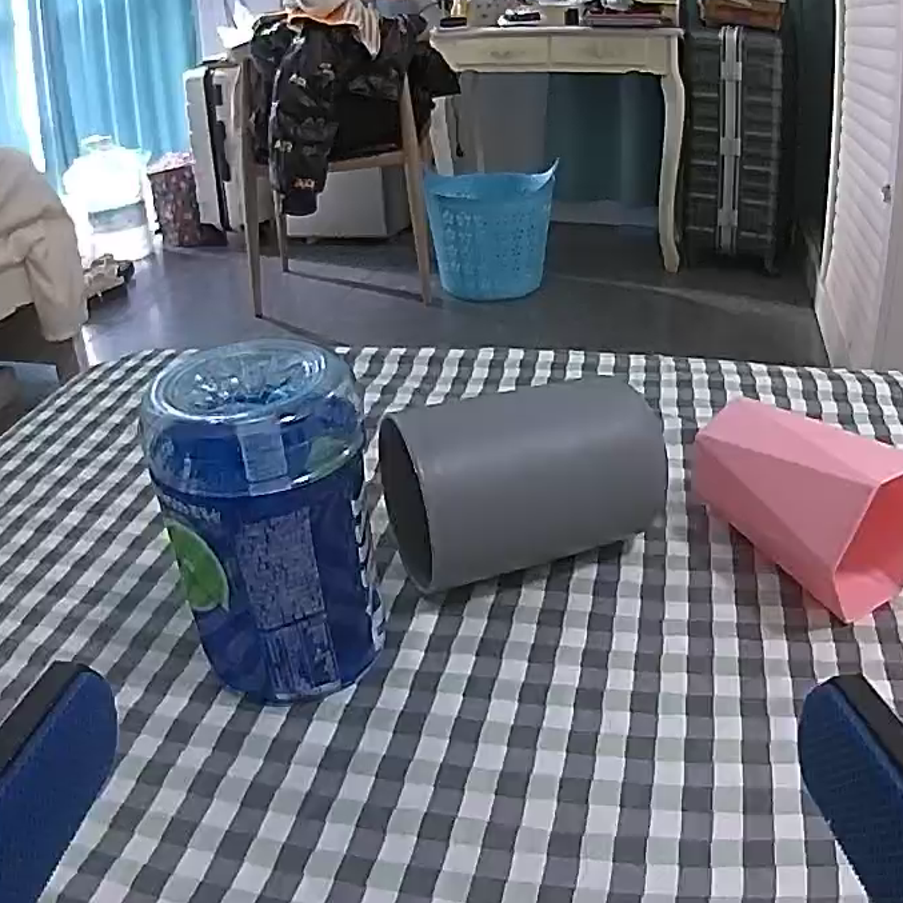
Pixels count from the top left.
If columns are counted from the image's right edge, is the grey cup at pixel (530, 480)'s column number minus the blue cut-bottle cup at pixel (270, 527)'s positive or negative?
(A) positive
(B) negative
B
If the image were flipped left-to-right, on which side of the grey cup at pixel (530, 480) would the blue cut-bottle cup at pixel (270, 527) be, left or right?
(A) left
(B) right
B
